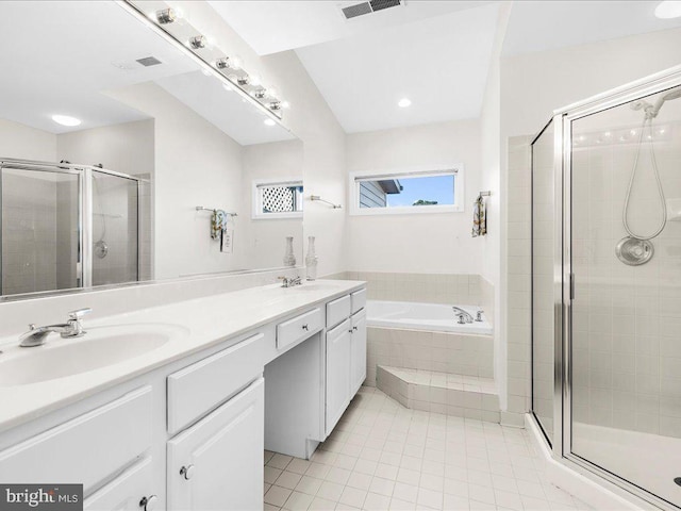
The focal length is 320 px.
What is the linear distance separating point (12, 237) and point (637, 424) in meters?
2.89

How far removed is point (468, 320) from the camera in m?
2.82

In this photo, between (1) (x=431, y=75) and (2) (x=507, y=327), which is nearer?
(2) (x=507, y=327)

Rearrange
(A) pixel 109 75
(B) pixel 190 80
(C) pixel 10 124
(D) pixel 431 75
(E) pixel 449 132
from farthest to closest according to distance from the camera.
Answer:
1. (E) pixel 449 132
2. (D) pixel 431 75
3. (B) pixel 190 80
4. (A) pixel 109 75
5. (C) pixel 10 124

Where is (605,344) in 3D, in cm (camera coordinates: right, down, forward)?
(152, 51, 182)

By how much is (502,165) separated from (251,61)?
1.76 metres

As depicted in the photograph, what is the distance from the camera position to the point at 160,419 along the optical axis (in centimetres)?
72

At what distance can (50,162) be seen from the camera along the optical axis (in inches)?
38.4

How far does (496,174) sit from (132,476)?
8.13 ft

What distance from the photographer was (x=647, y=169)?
1.76 meters

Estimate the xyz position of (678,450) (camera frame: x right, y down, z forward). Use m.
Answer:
(1.74, 1.01, 1.63)

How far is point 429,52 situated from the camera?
247 centimetres

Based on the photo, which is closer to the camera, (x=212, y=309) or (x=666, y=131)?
(x=212, y=309)

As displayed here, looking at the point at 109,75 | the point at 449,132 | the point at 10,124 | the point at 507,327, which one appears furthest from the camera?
the point at 449,132

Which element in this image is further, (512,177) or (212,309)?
(512,177)

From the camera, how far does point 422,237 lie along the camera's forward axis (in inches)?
141

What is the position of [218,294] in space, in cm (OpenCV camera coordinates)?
(-65, 21, 170)

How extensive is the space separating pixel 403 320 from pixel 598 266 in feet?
4.49

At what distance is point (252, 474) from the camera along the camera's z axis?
107cm

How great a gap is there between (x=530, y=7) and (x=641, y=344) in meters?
1.95

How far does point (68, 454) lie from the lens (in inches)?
21.0

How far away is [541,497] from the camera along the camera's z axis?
147 cm

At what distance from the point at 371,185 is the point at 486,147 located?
4.63ft
